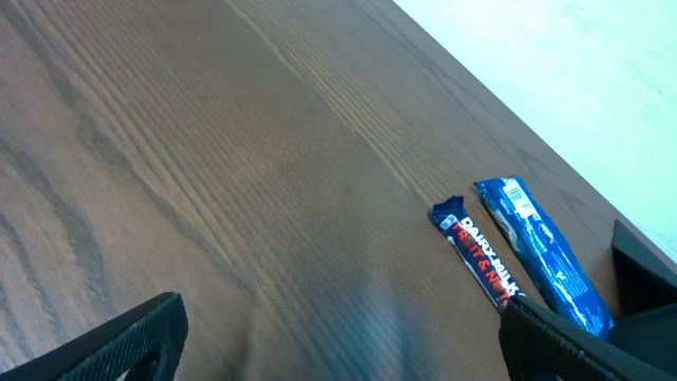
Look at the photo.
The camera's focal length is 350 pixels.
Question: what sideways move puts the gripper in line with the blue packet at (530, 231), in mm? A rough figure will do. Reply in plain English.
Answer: 184 millimetres right to line up with the blue packet at (530, 231).

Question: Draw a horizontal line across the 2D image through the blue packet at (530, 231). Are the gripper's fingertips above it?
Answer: No.

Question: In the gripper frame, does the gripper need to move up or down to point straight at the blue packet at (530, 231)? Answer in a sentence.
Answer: In the gripper's own frame, the vertical direction toward the blue packet at (530, 231) is down.

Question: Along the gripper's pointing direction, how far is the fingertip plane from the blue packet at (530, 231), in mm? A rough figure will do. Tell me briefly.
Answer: Something like 211 millimetres.

